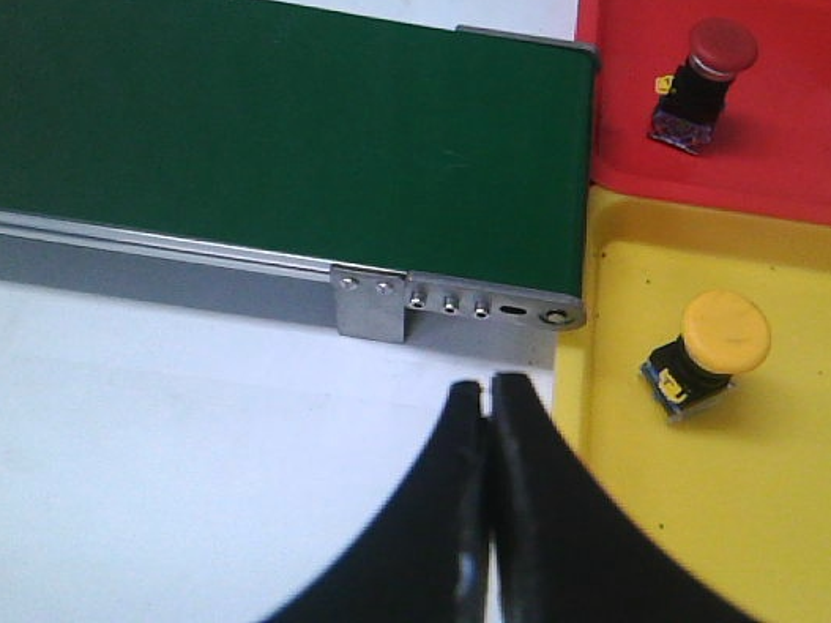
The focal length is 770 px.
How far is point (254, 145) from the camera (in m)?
0.36
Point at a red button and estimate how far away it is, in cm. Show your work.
Position in the image: (726, 46)
Edges: (691, 45), (757, 45)
Size in pixels = 757 - 691 = 66 px
Actual size ≈ 3.6 cm
Depth = focal length · actual size / size in pixels = 770 · 3.6 / 66 = 42.0 cm
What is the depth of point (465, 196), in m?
0.36
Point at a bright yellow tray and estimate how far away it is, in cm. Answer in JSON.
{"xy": [827, 496], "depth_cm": 36.8}
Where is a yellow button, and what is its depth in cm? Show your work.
Position in the image: (726, 332)
Edges: (681, 332), (768, 332)
Size in pixels = 768 - 681 = 87 px
Actual size ≈ 3.6 cm
Depth = focal length · actual size / size in pixels = 770 · 3.6 / 87 = 31.9 cm
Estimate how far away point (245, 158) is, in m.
0.36
